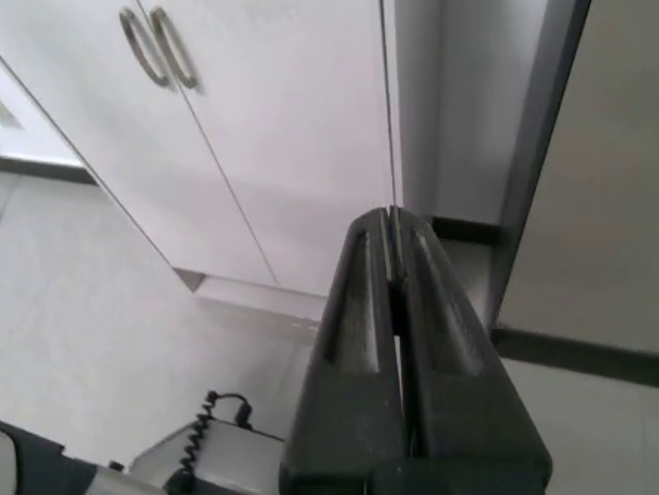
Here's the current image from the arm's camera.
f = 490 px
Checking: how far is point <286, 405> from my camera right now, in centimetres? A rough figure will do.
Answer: about 103cm
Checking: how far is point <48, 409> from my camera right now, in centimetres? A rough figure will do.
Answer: about 113cm
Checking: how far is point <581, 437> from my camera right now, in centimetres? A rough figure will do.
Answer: about 94cm
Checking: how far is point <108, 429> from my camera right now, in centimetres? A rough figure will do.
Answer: about 109cm
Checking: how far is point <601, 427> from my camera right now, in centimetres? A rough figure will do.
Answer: about 94cm
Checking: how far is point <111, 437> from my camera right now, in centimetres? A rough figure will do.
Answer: about 108cm
